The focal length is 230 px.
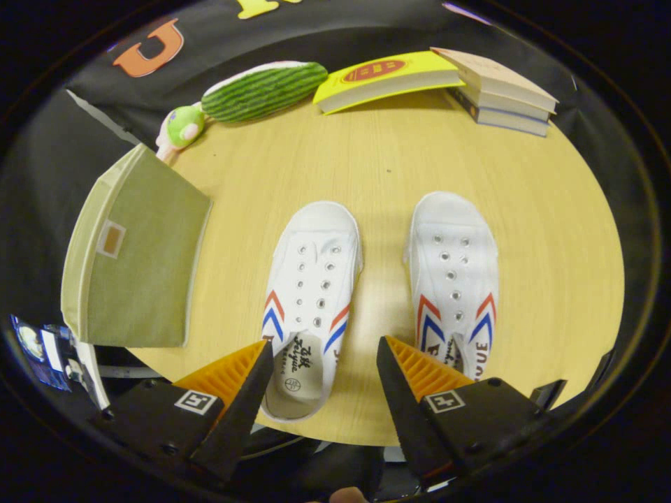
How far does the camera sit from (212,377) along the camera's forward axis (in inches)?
3.32

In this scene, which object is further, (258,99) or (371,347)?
(258,99)

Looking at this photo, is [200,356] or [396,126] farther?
[396,126]

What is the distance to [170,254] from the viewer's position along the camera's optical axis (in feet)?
0.807

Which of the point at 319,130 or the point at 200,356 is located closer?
the point at 200,356

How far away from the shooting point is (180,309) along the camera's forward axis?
0.846 feet

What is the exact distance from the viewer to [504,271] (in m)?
0.196

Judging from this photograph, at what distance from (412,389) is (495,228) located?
8.97 inches

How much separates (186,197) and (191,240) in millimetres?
75

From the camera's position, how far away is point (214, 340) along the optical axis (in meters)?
0.247

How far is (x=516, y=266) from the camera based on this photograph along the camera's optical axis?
19.3cm

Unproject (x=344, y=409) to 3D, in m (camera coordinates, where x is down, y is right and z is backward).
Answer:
(0.191, 0.012, -0.181)

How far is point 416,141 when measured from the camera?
0.283 m

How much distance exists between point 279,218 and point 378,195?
5.16 inches

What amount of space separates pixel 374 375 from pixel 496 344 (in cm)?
13.6

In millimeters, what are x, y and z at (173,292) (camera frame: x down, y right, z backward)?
(65, -224, -248)

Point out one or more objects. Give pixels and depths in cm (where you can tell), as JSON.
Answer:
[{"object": "olive fabric storage box", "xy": [133, 269], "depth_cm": 18.1}, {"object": "white canvas shoes", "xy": [312, 293]}]

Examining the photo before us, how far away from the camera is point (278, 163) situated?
33.1 centimetres
